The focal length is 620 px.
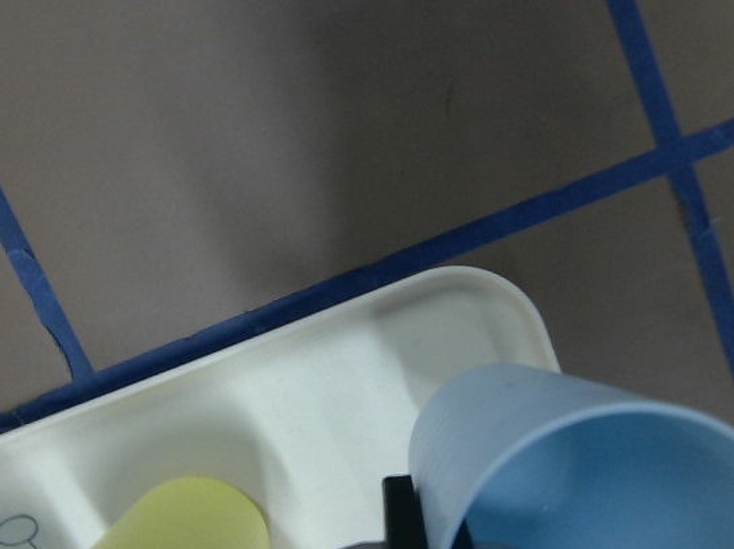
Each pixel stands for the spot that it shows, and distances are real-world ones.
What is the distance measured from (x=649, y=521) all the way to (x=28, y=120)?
0.24 meters

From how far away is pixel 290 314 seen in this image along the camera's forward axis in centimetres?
23.9

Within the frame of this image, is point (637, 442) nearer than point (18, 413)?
Yes

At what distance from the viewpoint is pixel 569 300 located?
9.42 inches

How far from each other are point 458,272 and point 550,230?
1.54 inches

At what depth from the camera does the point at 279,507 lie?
0.819 ft

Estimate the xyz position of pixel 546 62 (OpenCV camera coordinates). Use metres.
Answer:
(0.064, -0.076, 0.225)

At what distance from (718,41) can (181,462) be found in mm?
256

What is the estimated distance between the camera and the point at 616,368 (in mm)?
244

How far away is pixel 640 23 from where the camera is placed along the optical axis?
224mm

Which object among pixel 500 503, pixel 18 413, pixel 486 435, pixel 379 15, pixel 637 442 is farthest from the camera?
pixel 18 413

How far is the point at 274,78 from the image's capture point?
225 millimetres

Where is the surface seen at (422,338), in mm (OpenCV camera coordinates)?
(21, 24, 238)

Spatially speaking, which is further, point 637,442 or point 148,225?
point 148,225

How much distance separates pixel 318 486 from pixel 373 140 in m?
0.14

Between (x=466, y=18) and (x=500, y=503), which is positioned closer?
(x=500, y=503)

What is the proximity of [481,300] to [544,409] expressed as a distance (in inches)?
3.64

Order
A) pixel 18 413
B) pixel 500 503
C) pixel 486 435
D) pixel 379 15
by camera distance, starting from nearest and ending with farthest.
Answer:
pixel 486 435, pixel 500 503, pixel 379 15, pixel 18 413

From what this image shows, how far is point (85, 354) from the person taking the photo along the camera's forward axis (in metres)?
0.24

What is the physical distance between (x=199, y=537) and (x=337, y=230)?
115 mm

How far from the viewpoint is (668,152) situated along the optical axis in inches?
9.09

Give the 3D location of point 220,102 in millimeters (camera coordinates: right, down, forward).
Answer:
(-53, -62, 226)

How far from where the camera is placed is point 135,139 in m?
0.23
